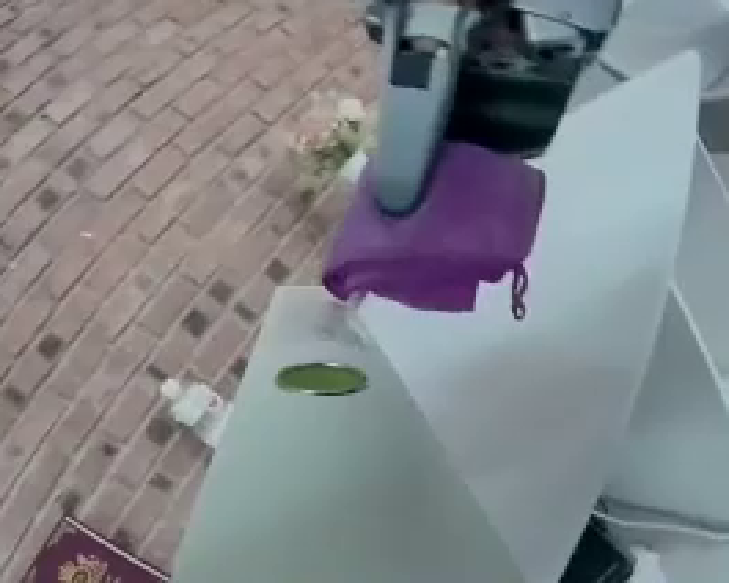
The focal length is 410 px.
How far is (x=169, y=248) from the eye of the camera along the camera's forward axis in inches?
28.31

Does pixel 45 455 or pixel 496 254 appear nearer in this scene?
pixel 496 254

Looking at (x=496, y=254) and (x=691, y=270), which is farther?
(x=691, y=270)

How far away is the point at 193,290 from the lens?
2.369 ft

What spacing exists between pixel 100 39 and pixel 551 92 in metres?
0.94

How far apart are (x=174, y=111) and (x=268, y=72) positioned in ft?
0.80

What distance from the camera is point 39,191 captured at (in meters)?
0.63

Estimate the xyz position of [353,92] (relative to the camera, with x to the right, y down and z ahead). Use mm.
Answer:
(-21, -492, 1019)

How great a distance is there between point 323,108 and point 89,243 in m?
0.46

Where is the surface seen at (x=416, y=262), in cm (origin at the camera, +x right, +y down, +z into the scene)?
(2.8, -1.6, 22.5)

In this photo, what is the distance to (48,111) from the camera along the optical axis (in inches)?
26.39

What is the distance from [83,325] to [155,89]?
0.51 metres

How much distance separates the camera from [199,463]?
2.116ft

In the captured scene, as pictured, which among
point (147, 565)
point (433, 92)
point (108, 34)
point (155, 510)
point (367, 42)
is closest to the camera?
point (433, 92)

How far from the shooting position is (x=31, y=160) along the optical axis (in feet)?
2.09

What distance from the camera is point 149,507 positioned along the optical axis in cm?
58.4

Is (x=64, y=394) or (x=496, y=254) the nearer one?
(x=496, y=254)

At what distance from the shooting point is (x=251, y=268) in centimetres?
78.4

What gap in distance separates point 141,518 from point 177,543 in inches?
3.09

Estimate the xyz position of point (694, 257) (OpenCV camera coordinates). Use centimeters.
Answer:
(54.9, -8.2, 62.3)

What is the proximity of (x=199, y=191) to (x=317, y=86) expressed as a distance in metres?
0.41

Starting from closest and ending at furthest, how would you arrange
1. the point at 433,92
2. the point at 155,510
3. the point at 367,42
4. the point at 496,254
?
1. the point at 433,92
2. the point at 496,254
3. the point at 155,510
4. the point at 367,42

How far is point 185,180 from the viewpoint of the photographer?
2.515 ft
